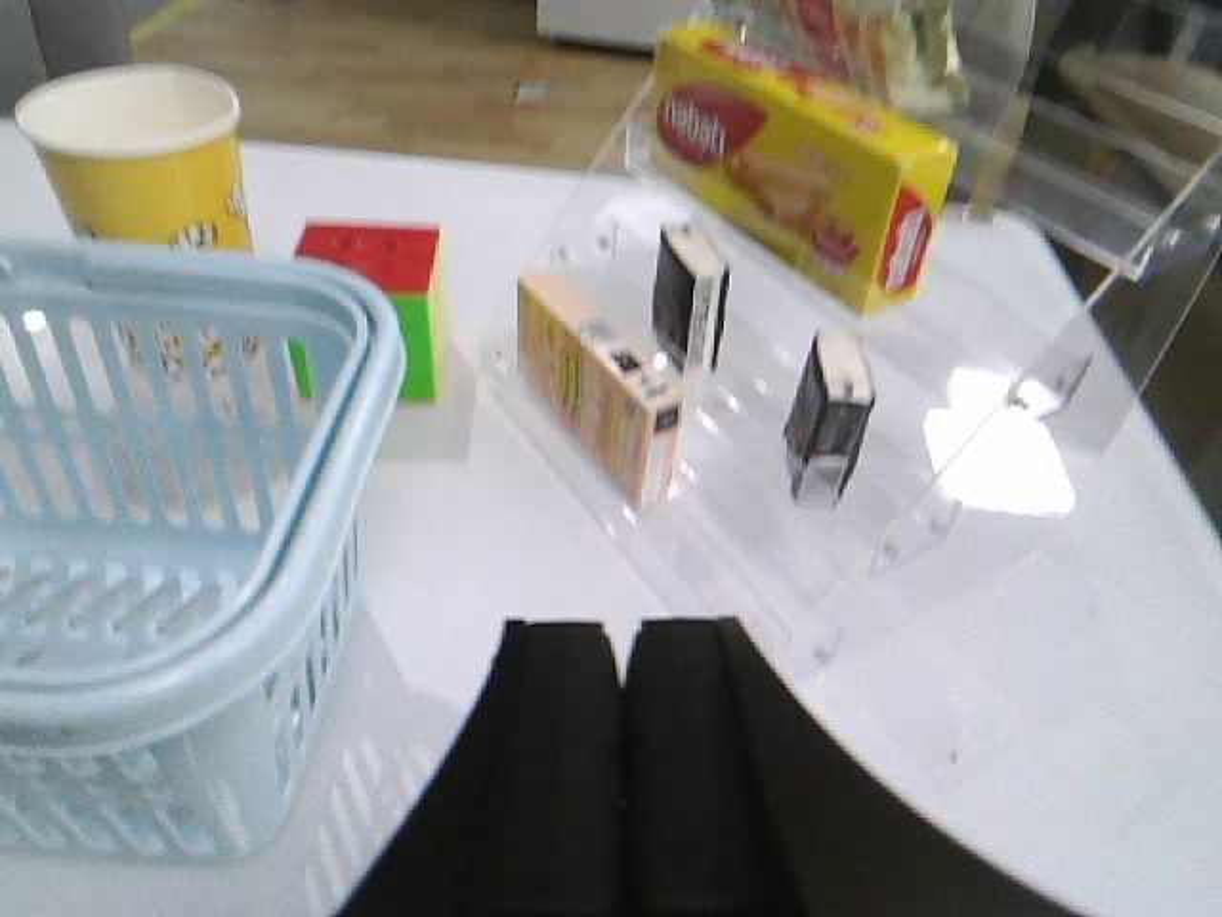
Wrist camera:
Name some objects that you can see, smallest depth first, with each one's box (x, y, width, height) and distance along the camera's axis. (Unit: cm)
black and white box: [785, 331, 89, 171], 42.8 cm
yellow and red box: [651, 23, 306, 288], 45.4 cm
light blue plastic basket: [0, 241, 405, 621], 46.1 cm
yellow cup: [15, 63, 235, 187], 50.7 cm
black and white box: [653, 224, 76, 147], 50.7 cm
red and green box: [296, 222, 153, 179], 59.3 cm

